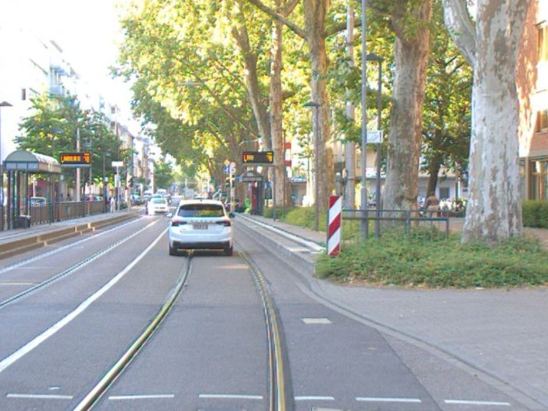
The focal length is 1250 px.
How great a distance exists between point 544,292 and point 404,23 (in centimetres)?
1298

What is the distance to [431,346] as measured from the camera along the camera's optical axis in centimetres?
1343

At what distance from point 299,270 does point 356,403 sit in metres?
14.5

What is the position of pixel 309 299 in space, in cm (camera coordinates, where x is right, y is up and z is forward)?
(53, -133, 1870)

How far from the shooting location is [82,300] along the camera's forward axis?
60.3 feet

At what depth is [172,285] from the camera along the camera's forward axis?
21.4 m

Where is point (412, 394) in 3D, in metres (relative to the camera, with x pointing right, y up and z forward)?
(1.10, -1.43, 10.03)

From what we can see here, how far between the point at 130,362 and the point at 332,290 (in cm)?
840

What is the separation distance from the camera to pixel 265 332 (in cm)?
1444

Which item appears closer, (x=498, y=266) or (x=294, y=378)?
(x=294, y=378)

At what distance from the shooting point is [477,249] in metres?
21.6

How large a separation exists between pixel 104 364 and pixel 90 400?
7.11 ft

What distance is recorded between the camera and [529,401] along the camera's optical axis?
9.98 metres

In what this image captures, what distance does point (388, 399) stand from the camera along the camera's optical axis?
9779 millimetres

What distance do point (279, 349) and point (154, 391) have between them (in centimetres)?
328

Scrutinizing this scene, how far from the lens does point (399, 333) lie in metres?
14.6

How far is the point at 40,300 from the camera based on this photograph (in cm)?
1847

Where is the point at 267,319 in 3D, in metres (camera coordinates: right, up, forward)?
(-0.08, -1.38, 15.88)

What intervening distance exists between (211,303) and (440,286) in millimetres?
3899
